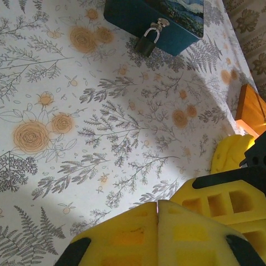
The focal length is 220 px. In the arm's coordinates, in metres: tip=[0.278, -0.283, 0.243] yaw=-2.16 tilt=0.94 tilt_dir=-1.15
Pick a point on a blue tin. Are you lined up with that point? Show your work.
Blue tin: at (125, 13)
Spot straight below the gripper: (52, 205)
Offset right in the picture ≈ 0.067 m
Offset up in the picture ≈ 0.301 m
Picture right, in the arm's axes = (cos(yaw), sin(yaw)) = (cos(-2.16), sin(-2.16)) = (-0.556, -0.831)
Picture up, in the arm's axes = (-sin(yaw), cos(yaw)) = (0.831, -0.556)
Move = offset right × picture right + offset up × picture up = 0.067 × (-0.556, -0.831) + 0.301 × (0.831, -0.556) = (0.213, -0.223) m
New position = tip + move = (0.278, -0.283) + (0.213, -0.223) = (0.491, -0.506) m
Distance to move = √(0.213² + (-0.223)²) = 0.308 m
Lined up (within 0.02 m)? 0.308 ≥ 0.02, so no
